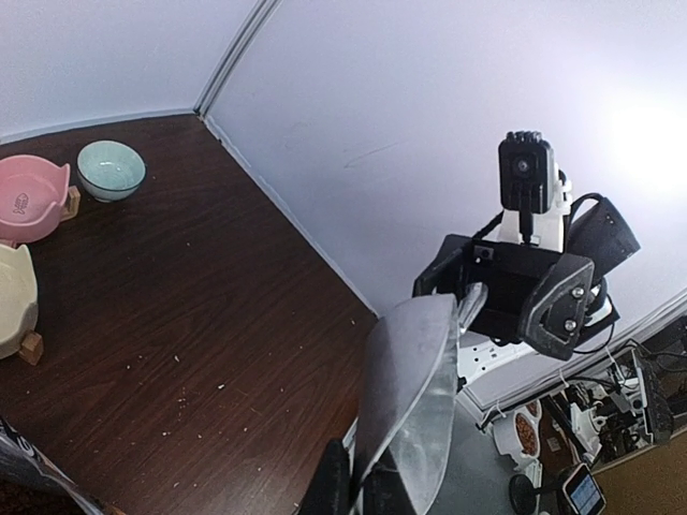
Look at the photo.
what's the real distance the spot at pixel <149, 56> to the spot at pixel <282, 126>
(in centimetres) Roughly 32.5 centimetres in a straight line.
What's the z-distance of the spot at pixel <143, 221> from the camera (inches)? The camera is 19.5 inches from the spot at pixel <143, 221>.
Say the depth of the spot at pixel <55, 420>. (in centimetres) About 26.9 centimetres.
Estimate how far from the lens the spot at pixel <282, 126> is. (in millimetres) 738 millimetres from the camera.
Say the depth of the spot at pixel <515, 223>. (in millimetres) Approximately 241 millimetres.
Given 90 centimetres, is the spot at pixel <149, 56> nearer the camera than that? Yes.
